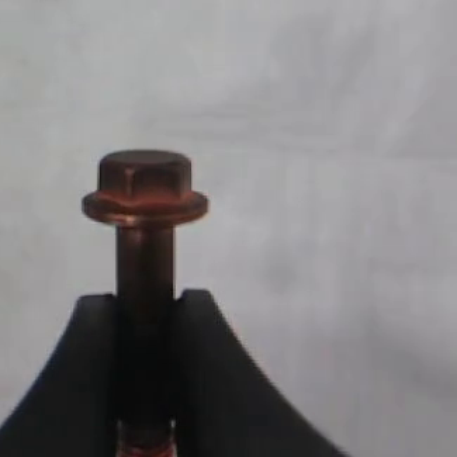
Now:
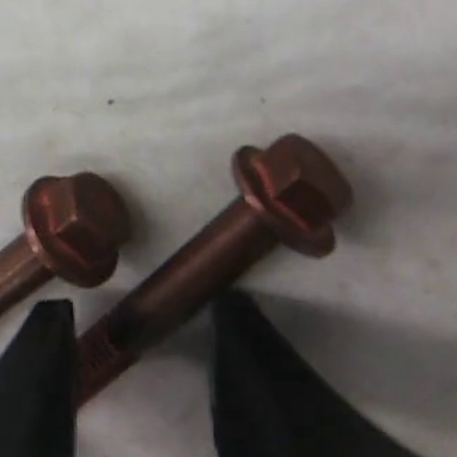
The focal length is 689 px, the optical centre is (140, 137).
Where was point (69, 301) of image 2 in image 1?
on the gripper
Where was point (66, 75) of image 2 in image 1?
out of view
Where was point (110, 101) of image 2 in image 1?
out of view
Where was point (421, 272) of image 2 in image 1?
out of view
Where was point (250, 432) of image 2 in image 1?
on the gripper
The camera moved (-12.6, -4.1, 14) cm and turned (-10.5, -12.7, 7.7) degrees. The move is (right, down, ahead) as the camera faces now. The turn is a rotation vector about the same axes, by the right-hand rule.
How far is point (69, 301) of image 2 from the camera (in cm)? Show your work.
Match in image 1: it moves with the camera, so can't triangulate
Depth by eye ≈ 11.5 cm
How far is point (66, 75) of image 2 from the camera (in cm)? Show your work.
Match in image 1: out of view, so can't triangulate
Depth by eye ≈ 12.3 cm
